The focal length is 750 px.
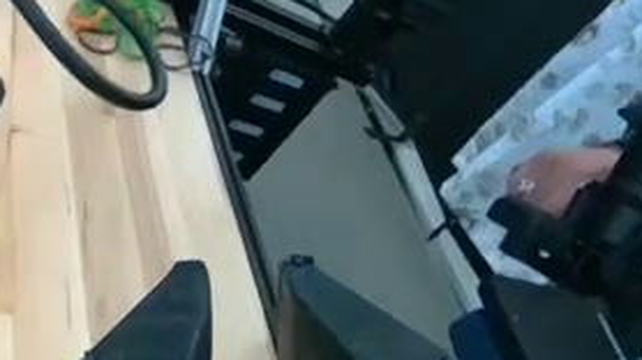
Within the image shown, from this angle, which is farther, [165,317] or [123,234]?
[123,234]

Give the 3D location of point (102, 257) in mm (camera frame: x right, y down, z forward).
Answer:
(-139, 49, 461)

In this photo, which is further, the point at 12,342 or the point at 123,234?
the point at 123,234

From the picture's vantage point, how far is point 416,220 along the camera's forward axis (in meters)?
2.921

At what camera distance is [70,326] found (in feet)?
1.337

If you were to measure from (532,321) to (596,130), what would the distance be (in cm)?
120.2

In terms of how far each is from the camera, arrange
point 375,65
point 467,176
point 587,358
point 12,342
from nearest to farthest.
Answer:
1. point 12,342
2. point 375,65
3. point 587,358
4. point 467,176

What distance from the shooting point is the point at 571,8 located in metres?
2.822

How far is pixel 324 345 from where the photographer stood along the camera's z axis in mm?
83

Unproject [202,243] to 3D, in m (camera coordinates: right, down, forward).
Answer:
(-0.087, 0.046, 0.536)

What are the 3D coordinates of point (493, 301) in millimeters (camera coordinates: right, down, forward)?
(301, 219, 1446)

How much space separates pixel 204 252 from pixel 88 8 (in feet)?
0.877

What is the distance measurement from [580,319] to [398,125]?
1821 mm

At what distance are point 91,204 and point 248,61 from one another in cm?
40.5

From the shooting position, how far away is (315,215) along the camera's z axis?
8.089 ft

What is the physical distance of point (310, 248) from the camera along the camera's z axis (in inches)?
91.11

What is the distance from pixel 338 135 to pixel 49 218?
2565mm

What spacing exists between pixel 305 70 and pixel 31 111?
43.4 cm

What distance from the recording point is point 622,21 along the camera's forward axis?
2478mm

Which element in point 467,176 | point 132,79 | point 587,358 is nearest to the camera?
point 132,79

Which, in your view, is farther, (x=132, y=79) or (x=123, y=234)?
(x=132, y=79)

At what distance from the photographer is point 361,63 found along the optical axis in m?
0.930

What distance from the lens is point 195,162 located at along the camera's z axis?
1.969 feet
